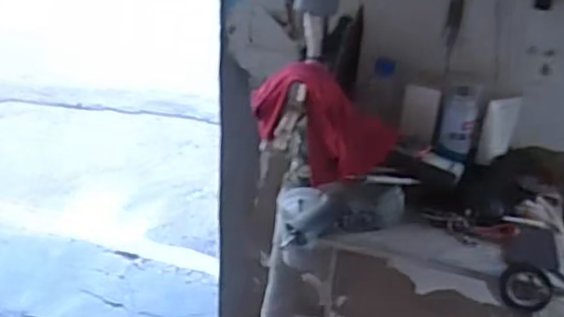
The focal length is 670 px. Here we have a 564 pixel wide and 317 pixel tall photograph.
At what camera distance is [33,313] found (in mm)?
2005

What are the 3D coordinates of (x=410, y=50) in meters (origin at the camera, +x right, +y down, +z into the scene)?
(0.219, -0.183, 1.145)

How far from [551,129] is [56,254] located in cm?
170.6

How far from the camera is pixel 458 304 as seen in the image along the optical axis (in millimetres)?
1446

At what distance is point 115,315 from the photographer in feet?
6.678

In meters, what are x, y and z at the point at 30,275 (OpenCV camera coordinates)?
(-0.808, 0.377, 2.164)

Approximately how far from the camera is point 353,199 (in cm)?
106.0

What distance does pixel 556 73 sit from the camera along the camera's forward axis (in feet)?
3.654

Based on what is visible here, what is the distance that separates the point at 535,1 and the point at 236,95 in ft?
2.095

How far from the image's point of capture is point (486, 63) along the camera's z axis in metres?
1.109

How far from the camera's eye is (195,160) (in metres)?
2.974

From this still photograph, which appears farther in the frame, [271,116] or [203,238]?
[203,238]

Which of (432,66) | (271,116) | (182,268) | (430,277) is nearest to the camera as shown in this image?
(271,116)

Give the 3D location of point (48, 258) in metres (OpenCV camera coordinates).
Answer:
(-0.783, 0.336, 2.255)

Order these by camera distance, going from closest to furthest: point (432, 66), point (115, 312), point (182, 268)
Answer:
point (432, 66), point (115, 312), point (182, 268)

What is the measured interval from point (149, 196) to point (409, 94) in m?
1.709

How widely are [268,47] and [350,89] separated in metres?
0.229

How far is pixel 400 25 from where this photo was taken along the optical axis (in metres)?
1.129

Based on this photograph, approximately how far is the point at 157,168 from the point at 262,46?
1624 millimetres

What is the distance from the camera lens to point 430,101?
3.727 ft

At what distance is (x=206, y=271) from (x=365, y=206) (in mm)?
1348

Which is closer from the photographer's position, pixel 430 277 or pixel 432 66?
pixel 432 66

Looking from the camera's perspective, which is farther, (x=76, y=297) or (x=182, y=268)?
(x=182, y=268)
